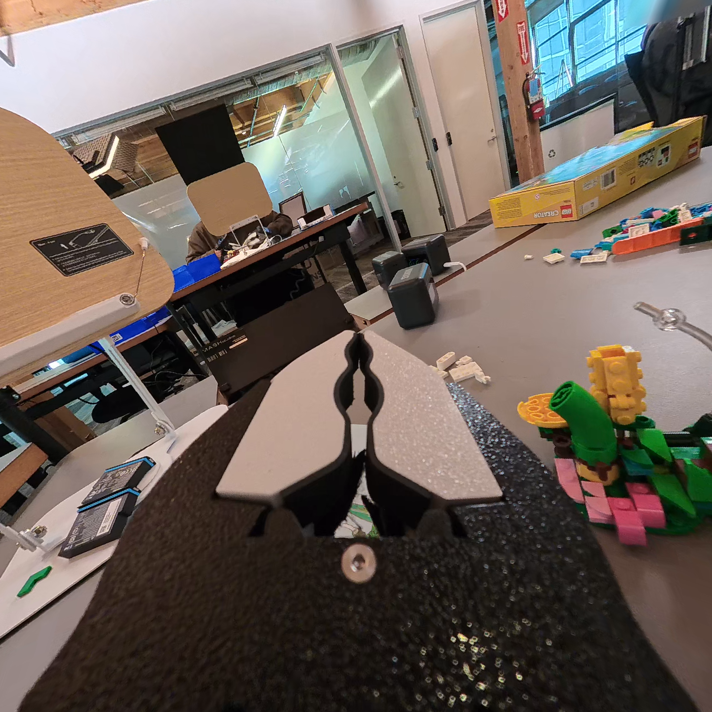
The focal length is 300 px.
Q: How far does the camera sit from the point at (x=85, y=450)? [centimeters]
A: 47.7 centimeters.
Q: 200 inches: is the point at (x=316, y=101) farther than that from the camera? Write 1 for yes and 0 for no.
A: 0
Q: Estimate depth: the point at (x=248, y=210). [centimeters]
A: 146.5 centimeters.
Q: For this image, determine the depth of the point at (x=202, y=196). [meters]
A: 1.354 meters.
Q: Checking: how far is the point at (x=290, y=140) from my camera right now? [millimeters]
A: 3394 millimeters.
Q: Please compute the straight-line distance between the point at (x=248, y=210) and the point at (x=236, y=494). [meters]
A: 1.663 meters.
